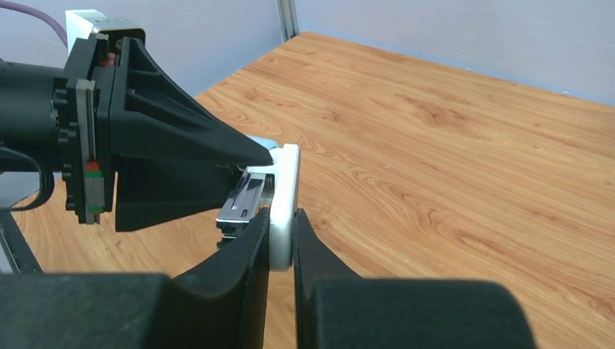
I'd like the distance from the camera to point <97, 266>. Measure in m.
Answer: 0.432 m
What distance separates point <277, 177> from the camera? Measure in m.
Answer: 0.176 m
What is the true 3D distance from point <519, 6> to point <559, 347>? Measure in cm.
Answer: 47.6 cm
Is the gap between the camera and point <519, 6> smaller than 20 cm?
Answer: No
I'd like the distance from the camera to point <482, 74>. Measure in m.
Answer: 0.631 m
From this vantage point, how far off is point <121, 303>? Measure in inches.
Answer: 1.2 in
